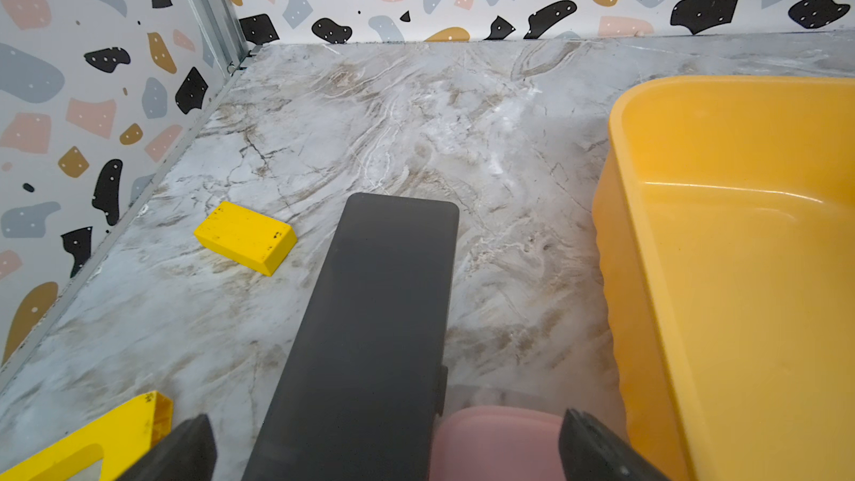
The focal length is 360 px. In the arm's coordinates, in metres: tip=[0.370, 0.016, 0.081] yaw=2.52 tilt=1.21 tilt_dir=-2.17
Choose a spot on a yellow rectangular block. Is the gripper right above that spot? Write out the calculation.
Yellow rectangular block: pixel (245, 235)
Spot straight below the gripper: (398, 473)
Offset right in the picture ~ -0.094 m
Offset up in the picture ~ 0.123 m
Picture right, in the arm's axes = (cos(yaw), sin(yaw)) = (cos(2.52), sin(2.52)) = (-0.813, 0.582)
Picture up, in the arm's axes = (-sin(yaw), cos(yaw)) = (-0.582, -0.813)
Move = offset right * picture right + offset up * picture up = -0.094 * (-0.813, 0.582) + 0.123 * (-0.582, -0.813) = (0.005, -0.155) m
New position = tip + move = (0.370, 0.016) + (0.005, -0.155) = (0.375, -0.139) m
Length of the move = sqrt(0.005**2 + (-0.155)**2) = 0.155 m
Lined up (within 0.02 m)? 0.155 >= 0.02, so no
